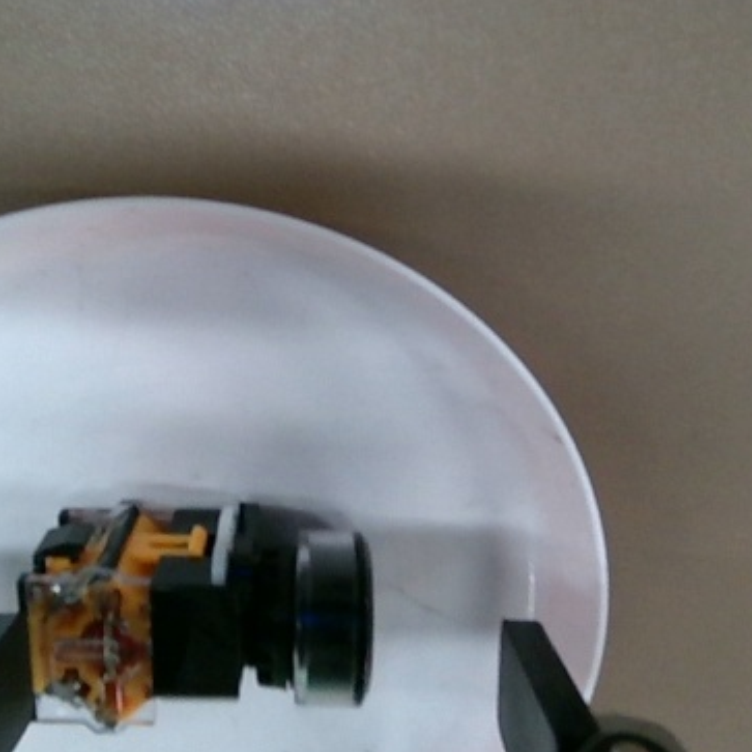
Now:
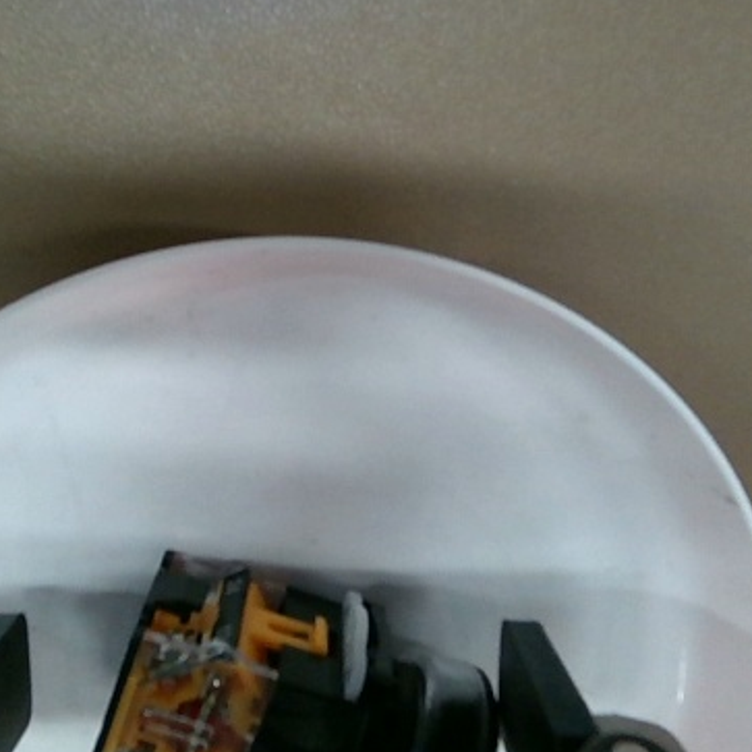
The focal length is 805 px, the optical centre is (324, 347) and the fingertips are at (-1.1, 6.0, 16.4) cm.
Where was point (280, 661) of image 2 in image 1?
[155, 569]
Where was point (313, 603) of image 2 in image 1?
[195, 516]
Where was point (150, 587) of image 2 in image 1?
[42, 537]
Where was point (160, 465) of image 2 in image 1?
[56, 406]
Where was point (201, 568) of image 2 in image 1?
[94, 514]
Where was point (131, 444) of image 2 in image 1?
[29, 386]
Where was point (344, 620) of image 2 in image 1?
[219, 522]
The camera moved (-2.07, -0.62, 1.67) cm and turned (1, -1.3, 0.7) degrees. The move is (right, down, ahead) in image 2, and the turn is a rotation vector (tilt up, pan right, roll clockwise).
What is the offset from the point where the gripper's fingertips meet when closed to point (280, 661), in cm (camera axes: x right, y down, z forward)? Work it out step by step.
Same point in image 1: (155, 569)
Lens distortion: small
Corrected for the turn = (155, 569) rotated by (-1, 1.3, -0.7) degrees = (176, 585)
Disparity in x = 176 - 280 = -104 px
Pixels from centre = 176 - 324 = -148 px
Depth = (focal length * move right - pixels from centre * move ahead) / disparity = (805 * (-2.07) - (-148) * 1.67) / (-104) = (-1666.35 - (-247.16)) / (-104) = -1419.19 / (-104) = 13.6 cm
Right of the camera = (x - centre x) * depth / focal length = (280 - 324) * 13.6 / 805 = -0.7 cm
Down from the camera = (y - centre y) * depth / focal length = (661 - 347) * 13.6 / 805 = 5.3 cm
From the fingertips = (right, down, depth) - fingertips = (-0.7, 5.3, 13.6) - (-1.1, 6.0, 16.4) = (0.4, -0.7, -2.8) cm
Between the fingers? maybe
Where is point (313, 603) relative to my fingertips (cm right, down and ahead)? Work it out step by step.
Same point in image 1: (195, 516)
Lens distortion: small
Corrected for the turn = (195, 516) rotated by (-1, 1.3, -0.7) degrees = (215, 532)
Disparity in x = 215 - 313 = -98 px
Pixels from centre = 215 - 324 = -109 px
Depth = (focal length * move right - pixels from centre * move ahead) / disparity = (805 * (-2.07) - (-109) * 1.67) / (-98) = (-1666.35 - (-182.03)) / (-98) = -1484.32 / (-98) = 15.1 cm
Right of the camera = (x - centre x) * depth / focal length = (313 - 324) * 15.1 / 805 = -0.2 cm
Down from the camera = (y - centre y) * depth / focal length = (603 - 347) * 15.1 / 805 = 4.8 cm
From the fingertips = (right, down, depth) - fingertips = (-0.2, 4.8, 15.1) - (-1.1, 6.0, 16.4) = (0.9, -1.2, -1.3) cm
Between the fingers? maybe
